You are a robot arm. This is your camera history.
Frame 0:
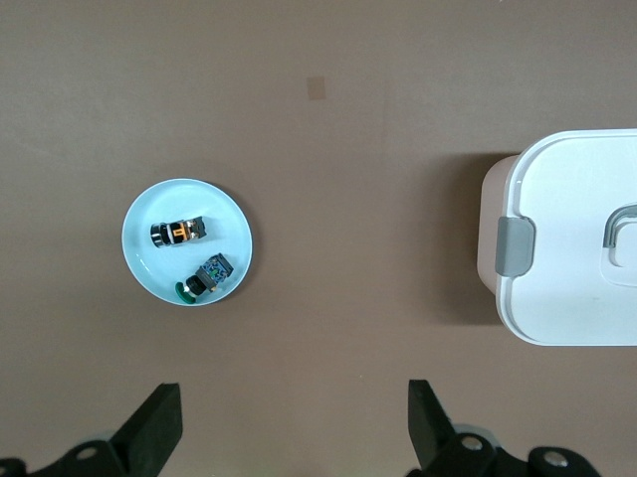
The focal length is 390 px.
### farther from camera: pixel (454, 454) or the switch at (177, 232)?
The switch at (177, 232)

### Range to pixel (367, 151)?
540 millimetres

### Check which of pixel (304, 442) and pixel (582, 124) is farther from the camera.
Pixel (304, 442)

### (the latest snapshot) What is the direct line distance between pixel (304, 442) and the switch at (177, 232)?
398 millimetres

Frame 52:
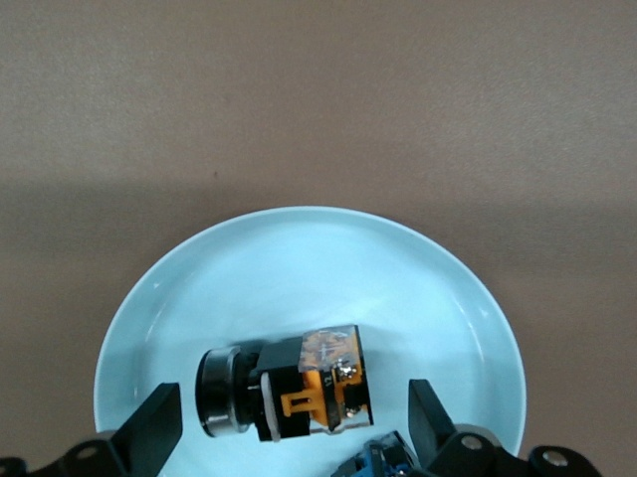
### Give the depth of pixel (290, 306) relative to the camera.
175 millimetres

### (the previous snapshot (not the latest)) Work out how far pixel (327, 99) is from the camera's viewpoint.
526 millimetres

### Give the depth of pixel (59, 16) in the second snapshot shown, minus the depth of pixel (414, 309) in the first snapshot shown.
-431 millimetres

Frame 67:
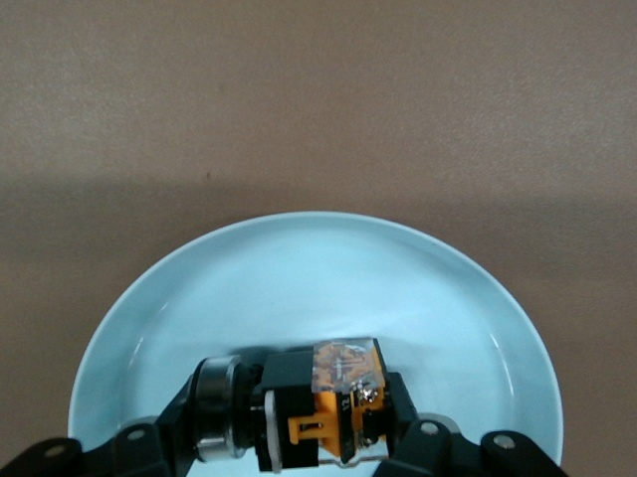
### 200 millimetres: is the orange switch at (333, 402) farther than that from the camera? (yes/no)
No

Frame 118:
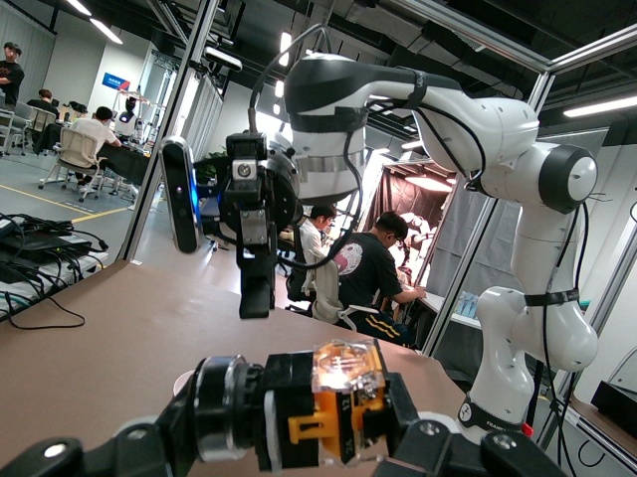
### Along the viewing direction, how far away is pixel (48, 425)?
571 millimetres

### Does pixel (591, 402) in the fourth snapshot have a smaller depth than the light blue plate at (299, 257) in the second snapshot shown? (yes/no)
No

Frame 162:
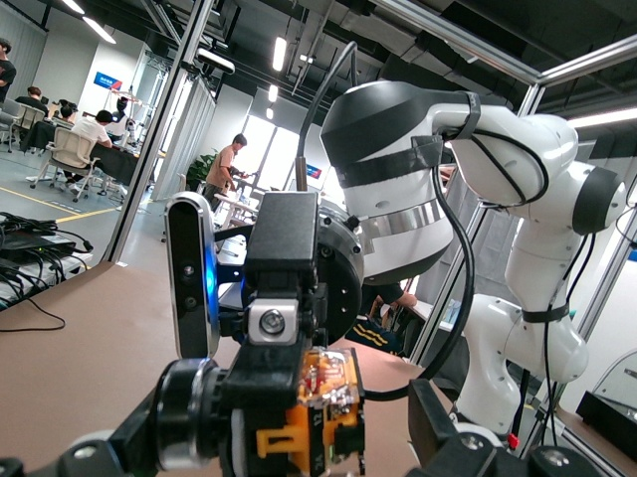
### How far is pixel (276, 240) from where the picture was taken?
175 millimetres

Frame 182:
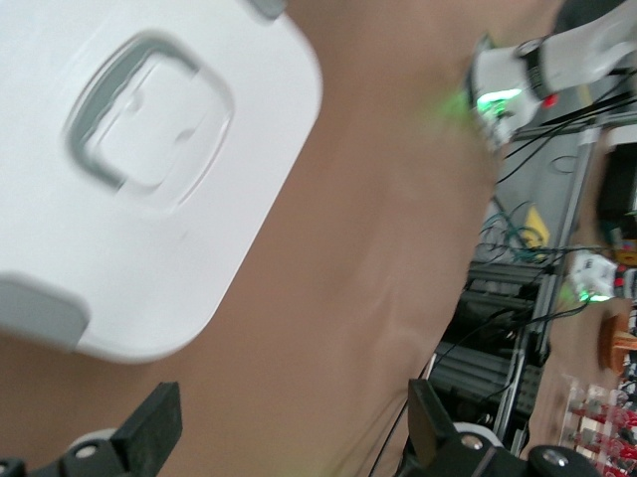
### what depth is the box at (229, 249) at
343 millimetres

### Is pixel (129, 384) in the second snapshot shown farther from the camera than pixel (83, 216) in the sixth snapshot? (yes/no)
No

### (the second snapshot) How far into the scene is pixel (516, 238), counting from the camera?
172 millimetres

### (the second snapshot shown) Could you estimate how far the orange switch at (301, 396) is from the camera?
144 millimetres

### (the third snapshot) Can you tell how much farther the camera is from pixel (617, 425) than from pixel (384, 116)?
24 millimetres

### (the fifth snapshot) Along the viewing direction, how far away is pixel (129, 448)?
113 millimetres

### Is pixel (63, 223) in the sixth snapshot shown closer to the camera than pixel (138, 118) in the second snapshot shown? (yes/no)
No

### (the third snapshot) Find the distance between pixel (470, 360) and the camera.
156 millimetres

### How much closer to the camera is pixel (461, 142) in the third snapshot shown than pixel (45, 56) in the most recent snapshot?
105 millimetres

